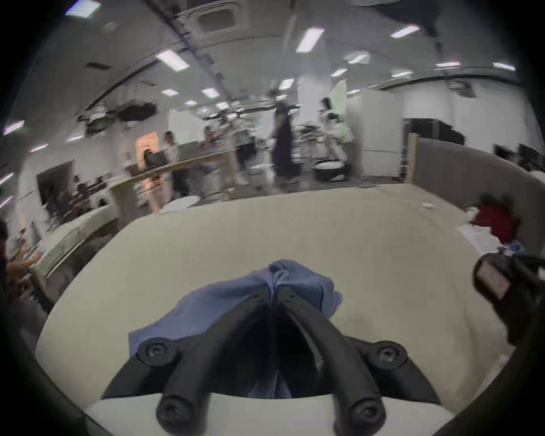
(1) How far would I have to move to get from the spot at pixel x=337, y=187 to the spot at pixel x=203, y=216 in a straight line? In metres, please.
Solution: 2.29 m
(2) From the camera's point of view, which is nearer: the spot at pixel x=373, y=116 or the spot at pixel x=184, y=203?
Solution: the spot at pixel x=184, y=203
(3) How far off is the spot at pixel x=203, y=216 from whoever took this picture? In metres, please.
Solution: 0.73 m
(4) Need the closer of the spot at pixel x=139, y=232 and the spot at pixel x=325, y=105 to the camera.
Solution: the spot at pixel x=139, y=232
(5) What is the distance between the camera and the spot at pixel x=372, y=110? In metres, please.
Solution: 2.13 m
